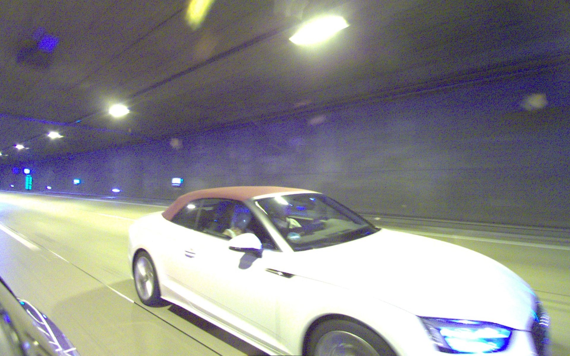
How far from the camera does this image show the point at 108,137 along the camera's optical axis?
73.3 feet

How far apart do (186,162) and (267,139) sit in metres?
7.15

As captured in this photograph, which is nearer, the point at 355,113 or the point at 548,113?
the point at 548,113

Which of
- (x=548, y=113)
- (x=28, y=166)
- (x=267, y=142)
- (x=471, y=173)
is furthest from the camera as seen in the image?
(x=28, y=166)

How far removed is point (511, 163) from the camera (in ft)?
26.6

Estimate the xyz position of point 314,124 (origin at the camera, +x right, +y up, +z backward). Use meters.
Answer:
(1.42, 2.15, -12.52)

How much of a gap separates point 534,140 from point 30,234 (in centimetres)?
1418

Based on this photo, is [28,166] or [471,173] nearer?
[471,173]

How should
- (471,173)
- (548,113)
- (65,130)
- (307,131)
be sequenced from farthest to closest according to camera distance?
1. (65,130)
2. (307,131)
3. (471,173)
4. (548,113)

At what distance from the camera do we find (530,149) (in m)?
7.85

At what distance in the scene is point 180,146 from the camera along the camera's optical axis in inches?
753

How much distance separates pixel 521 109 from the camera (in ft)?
26.4

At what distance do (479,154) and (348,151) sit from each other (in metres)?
4.21

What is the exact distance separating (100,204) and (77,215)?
7.44m

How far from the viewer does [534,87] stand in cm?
788

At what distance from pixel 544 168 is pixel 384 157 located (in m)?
4.22

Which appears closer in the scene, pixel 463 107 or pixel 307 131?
pixel 463 107

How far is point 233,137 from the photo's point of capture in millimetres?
15869

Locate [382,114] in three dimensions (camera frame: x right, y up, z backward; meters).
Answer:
(3.65, 2.18, -10.57)

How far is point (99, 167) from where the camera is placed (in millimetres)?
28410

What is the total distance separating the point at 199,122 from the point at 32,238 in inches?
391

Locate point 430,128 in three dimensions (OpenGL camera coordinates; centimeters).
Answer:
(483, 151, -955)

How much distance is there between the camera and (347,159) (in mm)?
11415
